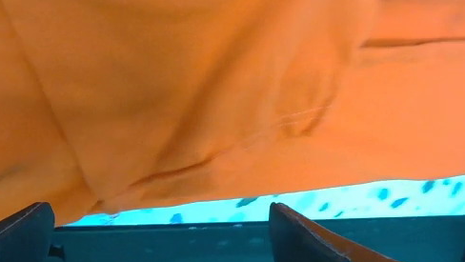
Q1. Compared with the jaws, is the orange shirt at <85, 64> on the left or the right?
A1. Left

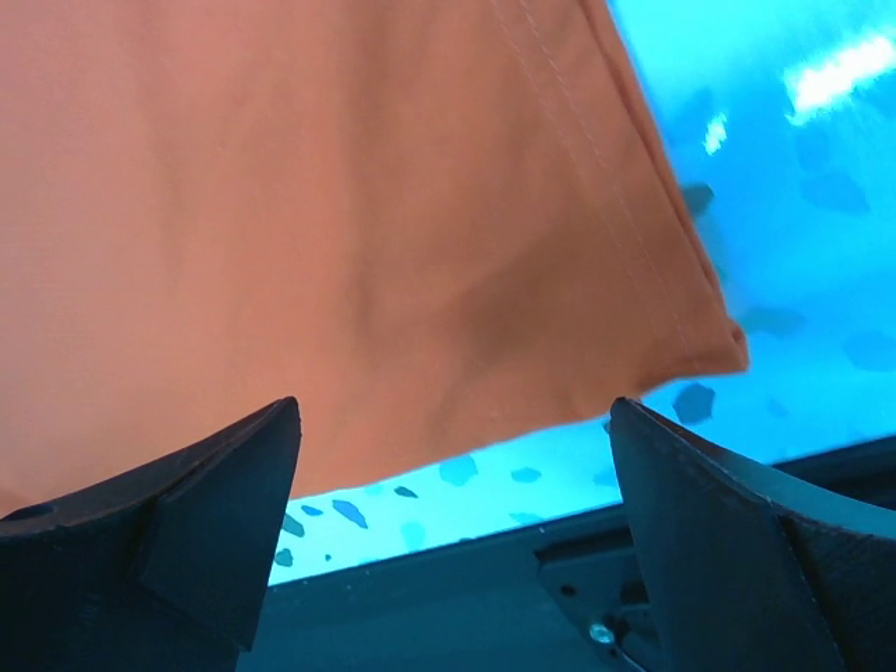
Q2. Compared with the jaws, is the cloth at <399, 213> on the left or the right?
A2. Left

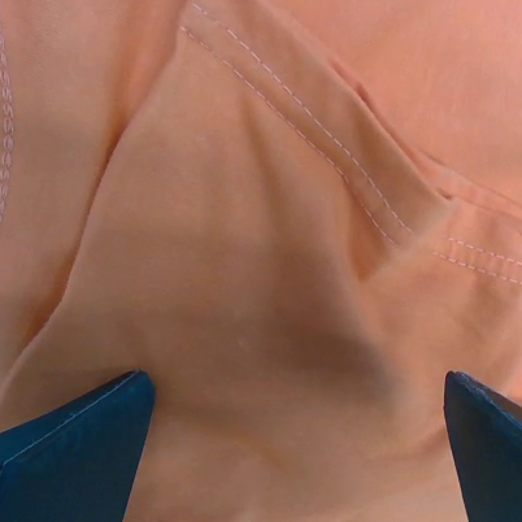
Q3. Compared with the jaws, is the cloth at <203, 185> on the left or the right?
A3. Left

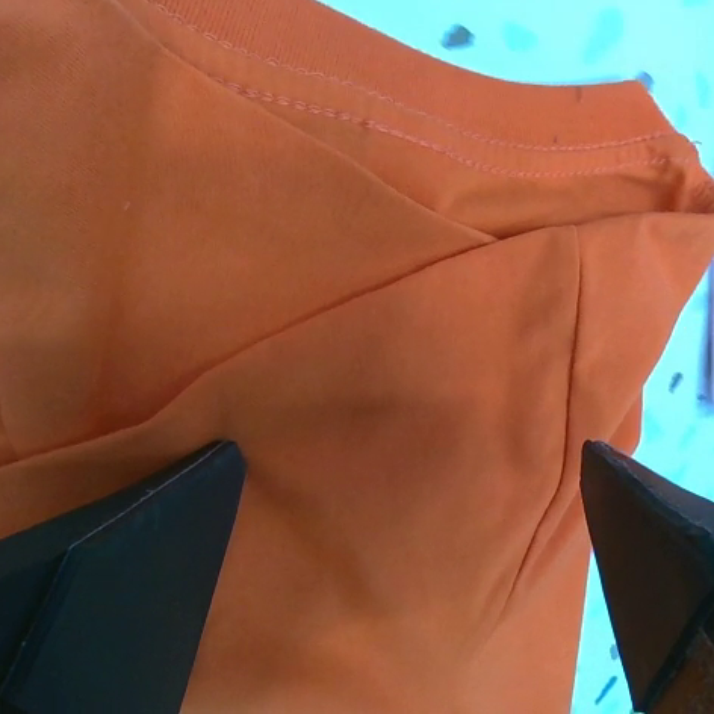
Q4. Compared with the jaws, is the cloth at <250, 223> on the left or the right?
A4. Left

